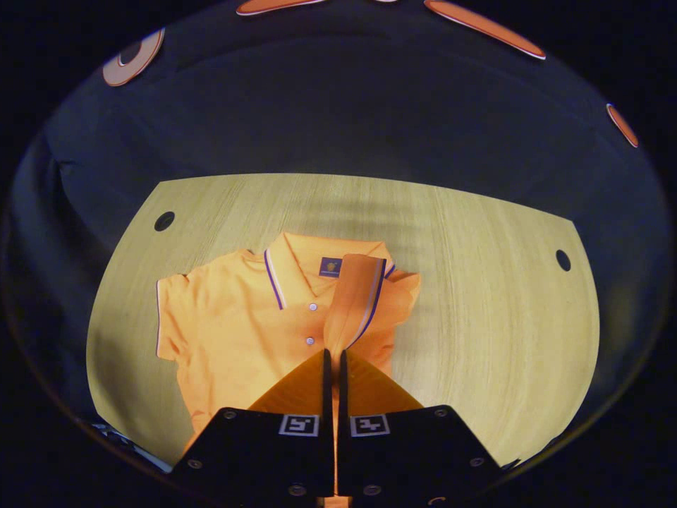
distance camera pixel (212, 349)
About 0.236 meters from the camera.
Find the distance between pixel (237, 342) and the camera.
Roughly 0.244 meters.
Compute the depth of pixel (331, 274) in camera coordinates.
About 0.300 meters from the camera.
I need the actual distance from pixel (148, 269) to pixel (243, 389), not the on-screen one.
Just about 0.294 meters.
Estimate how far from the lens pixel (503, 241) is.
Somewhere near 0.341 meters.
